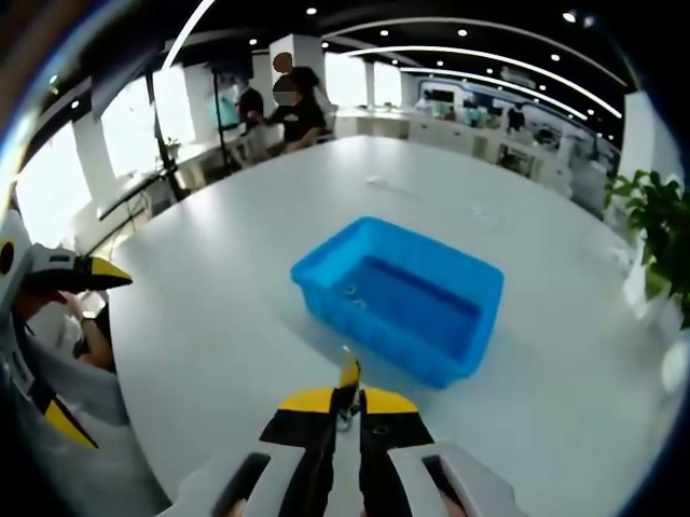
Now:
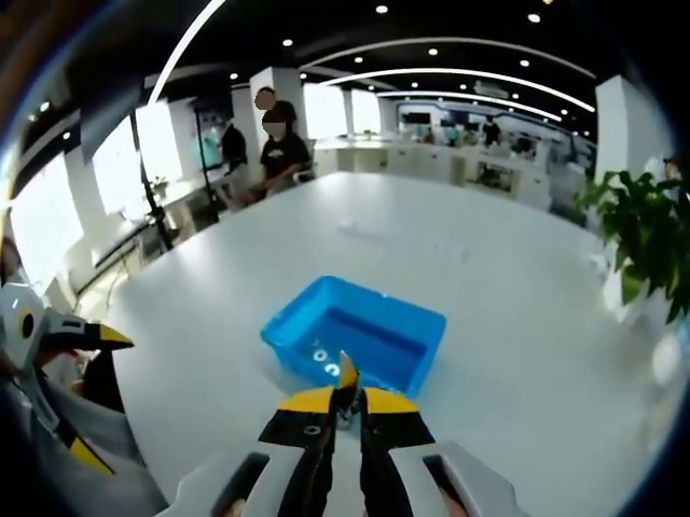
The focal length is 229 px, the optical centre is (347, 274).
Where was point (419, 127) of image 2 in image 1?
[442, 105]
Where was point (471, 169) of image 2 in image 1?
[492, 151]
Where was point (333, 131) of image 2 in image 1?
[353, 101]
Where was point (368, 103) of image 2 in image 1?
[390, 77]
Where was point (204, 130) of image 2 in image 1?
[221, 90]
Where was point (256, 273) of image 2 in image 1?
[278, 218]
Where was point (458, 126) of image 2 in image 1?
[481, 108]
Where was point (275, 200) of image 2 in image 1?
[296, 155]
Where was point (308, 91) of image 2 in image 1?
[330, 60]
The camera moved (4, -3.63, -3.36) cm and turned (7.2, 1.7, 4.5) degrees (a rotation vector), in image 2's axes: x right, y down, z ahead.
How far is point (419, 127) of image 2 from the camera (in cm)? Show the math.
Same point in image 1: (442, 105)
Lens distortion: too large to triangulate
Estimated depth: about 383.8 cm
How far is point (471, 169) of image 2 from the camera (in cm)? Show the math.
Same point in image 1: (492, 151)
Lens distortion: too large to triangulate
Estimated depth: about 309.7 cm
